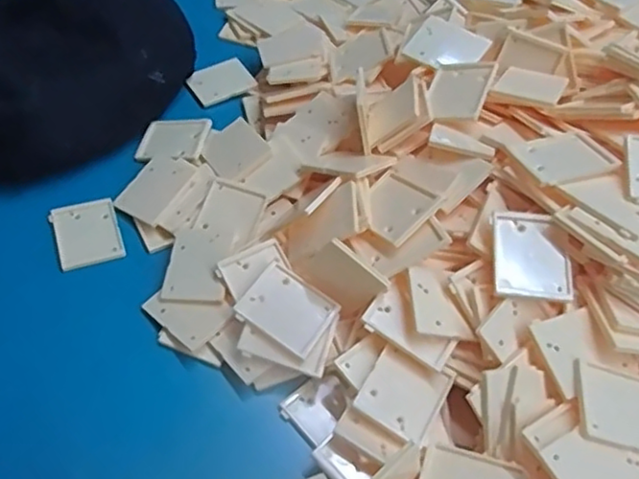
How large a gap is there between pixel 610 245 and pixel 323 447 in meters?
0.19

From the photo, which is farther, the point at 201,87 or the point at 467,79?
the point at 201,87

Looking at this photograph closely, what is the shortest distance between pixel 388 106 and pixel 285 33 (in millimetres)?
141

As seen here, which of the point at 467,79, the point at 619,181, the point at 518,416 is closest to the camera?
the point at 518,416

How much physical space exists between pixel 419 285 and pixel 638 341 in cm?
11.5

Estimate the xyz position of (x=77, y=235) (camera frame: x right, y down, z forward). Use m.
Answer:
(-0.162, -0.003, 0.417)

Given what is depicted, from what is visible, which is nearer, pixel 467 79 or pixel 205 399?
pixel 205 399

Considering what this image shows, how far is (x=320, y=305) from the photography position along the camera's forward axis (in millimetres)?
383

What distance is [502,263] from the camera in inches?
14.17

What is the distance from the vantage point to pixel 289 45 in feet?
1.74

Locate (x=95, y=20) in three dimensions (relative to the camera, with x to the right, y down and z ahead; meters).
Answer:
(-0.169, -0.165, 0.465)

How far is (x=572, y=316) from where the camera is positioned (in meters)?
0.36

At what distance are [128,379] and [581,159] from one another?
297 mm

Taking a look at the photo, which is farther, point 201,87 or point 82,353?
point 201,87

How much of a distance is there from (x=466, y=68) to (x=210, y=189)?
0.19 meters

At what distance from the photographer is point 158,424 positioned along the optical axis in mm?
362

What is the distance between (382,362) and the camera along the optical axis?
0.36 metres

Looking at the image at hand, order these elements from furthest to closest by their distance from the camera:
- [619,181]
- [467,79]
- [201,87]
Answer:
[201,87] > [467,79] > [619,181]

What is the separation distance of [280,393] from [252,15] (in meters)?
0.36

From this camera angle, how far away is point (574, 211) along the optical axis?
0.36 m

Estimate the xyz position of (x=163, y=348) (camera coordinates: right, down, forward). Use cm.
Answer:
(-9.4, 6.5, 38.0)

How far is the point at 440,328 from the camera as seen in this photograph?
0.36 meters

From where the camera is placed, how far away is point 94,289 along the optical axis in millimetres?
396
